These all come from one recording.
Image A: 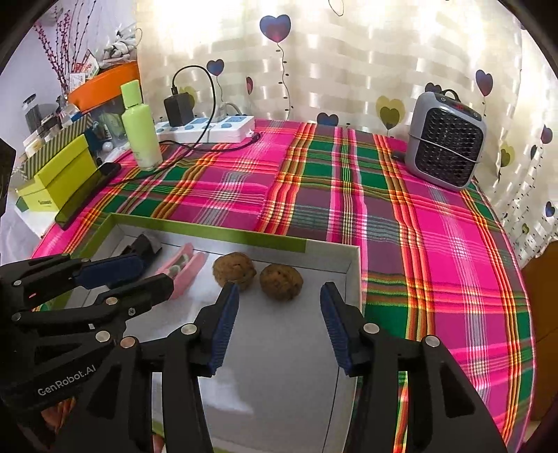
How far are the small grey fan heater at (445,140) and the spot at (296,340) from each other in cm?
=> approx. 29.2 cm
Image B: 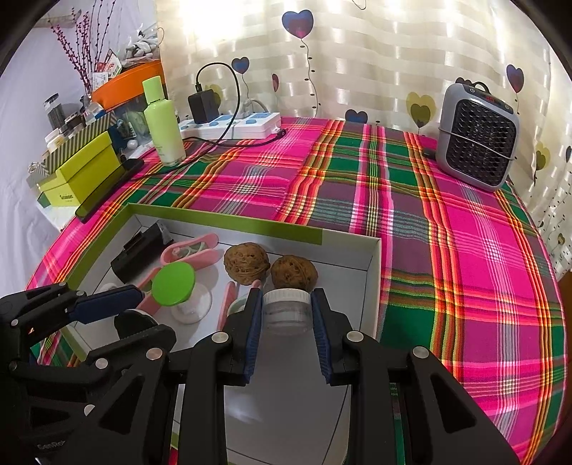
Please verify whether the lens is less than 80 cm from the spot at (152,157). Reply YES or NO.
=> YES
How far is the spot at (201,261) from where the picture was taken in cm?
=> approx. 16.0 cm
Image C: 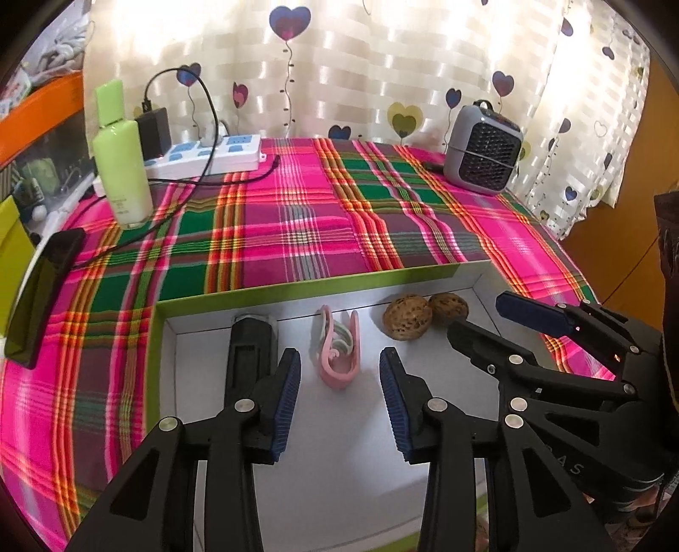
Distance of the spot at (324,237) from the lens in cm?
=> approx. 22.3 cm
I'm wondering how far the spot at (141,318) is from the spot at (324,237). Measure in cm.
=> approx. 16.3 cm
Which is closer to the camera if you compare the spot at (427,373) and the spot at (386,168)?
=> the spot at (427,373)
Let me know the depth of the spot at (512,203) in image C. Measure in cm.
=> approx. 36.4 cm
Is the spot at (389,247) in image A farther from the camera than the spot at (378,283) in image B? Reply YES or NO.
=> YES
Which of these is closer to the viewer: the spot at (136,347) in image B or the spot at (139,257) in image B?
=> the spot at (136,347) in image B
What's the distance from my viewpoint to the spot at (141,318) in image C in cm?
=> approx. 14.7 cm
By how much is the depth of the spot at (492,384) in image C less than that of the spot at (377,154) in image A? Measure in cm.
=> 14.9 cm
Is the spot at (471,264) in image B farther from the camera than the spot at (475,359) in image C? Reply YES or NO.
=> YES
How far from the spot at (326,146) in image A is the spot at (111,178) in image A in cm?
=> approx. 37.6 cm
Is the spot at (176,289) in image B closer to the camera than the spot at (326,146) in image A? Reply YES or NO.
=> YES
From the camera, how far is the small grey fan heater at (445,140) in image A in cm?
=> approx. 19.8 cm
